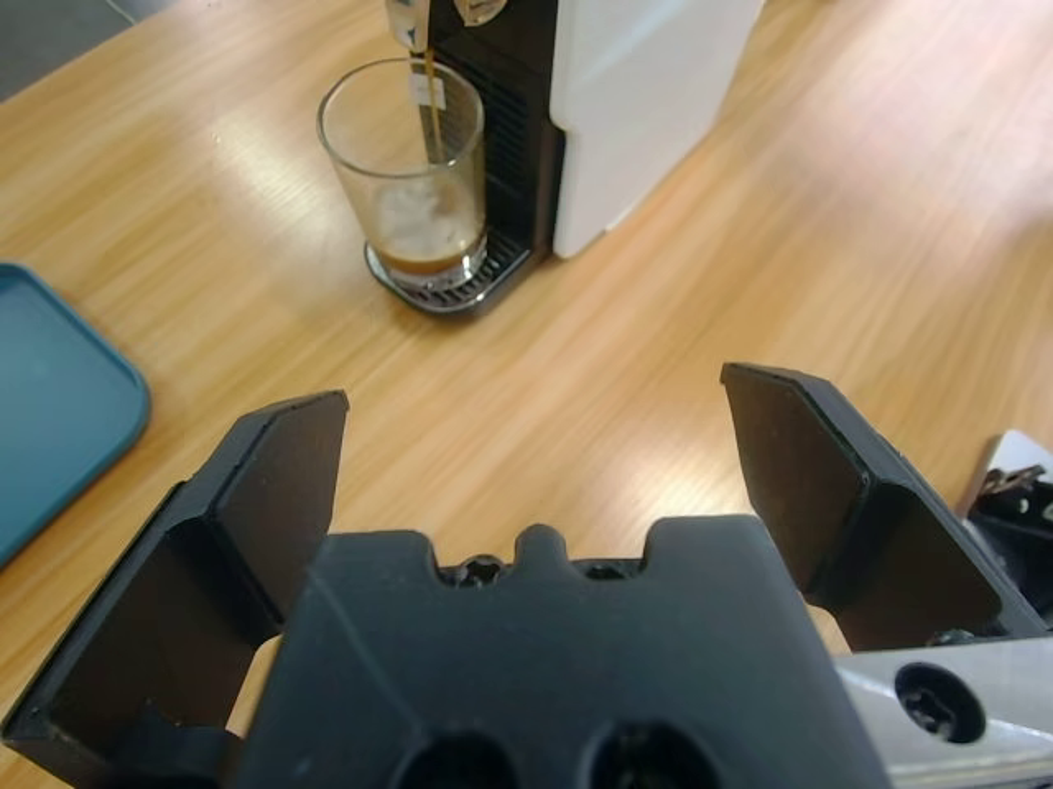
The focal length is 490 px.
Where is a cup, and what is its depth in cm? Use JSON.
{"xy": [400, 122], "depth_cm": 24.4}
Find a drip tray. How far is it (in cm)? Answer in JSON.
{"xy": [510, 258], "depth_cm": 28.5}
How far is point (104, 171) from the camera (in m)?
0.32
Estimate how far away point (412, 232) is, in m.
0.23
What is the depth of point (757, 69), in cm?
39.2
